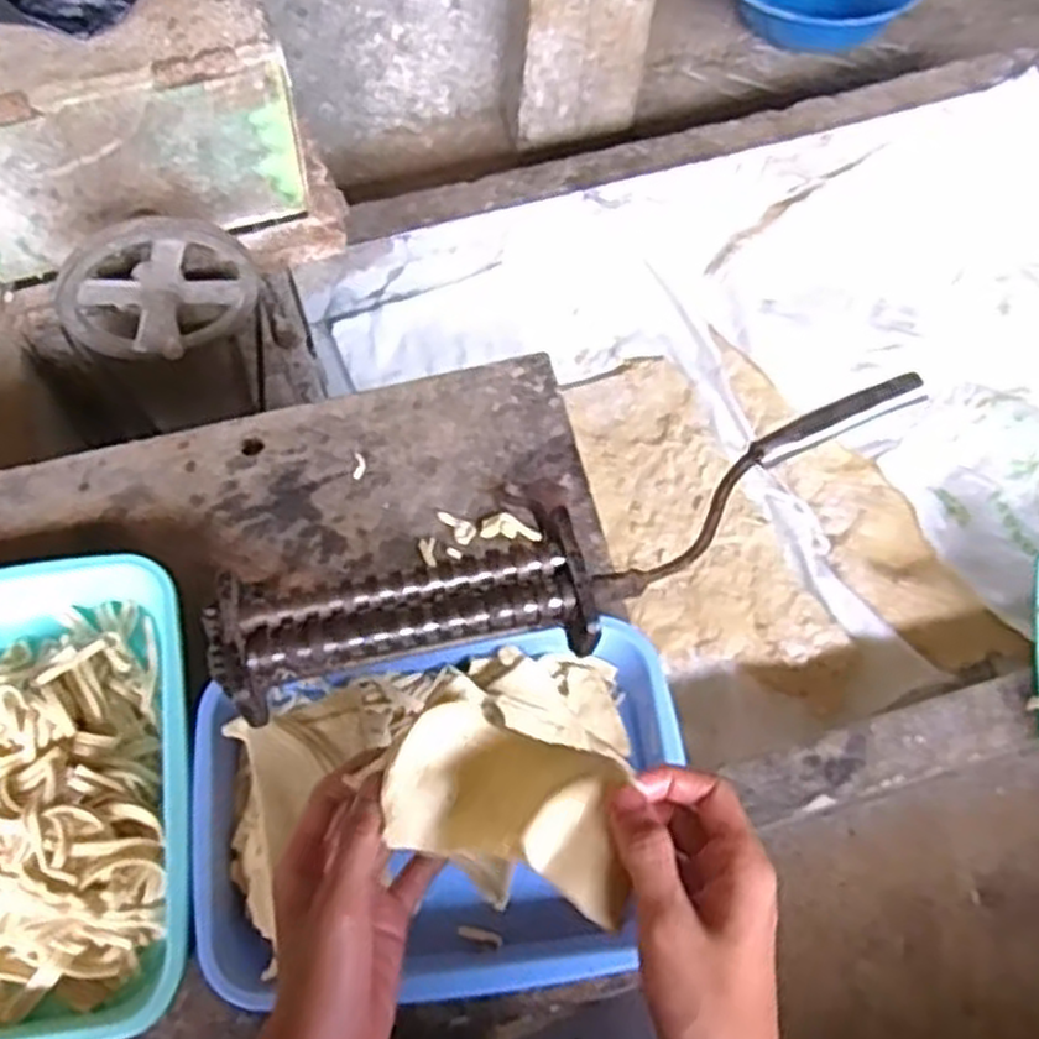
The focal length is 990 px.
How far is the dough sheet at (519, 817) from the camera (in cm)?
45.9
